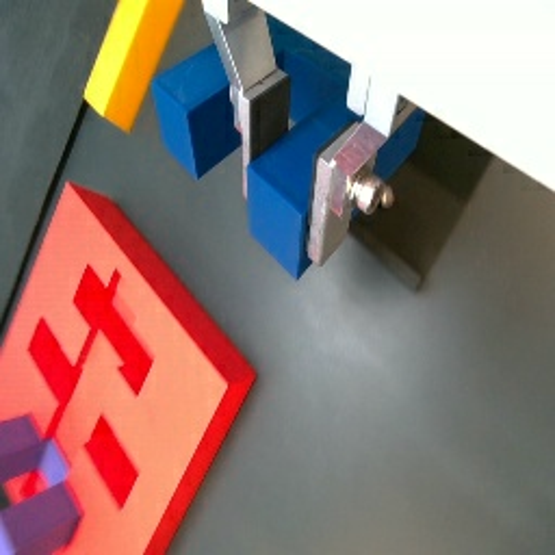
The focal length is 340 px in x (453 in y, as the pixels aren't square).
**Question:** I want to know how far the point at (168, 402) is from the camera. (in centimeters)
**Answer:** 27.1

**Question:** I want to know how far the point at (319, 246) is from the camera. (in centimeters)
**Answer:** 13.5

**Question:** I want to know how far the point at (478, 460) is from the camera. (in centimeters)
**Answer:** 23.1

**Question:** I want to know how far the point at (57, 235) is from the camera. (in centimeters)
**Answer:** 33.3

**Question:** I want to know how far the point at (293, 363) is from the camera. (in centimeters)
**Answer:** 28.7

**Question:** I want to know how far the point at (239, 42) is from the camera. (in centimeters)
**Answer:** 12.8

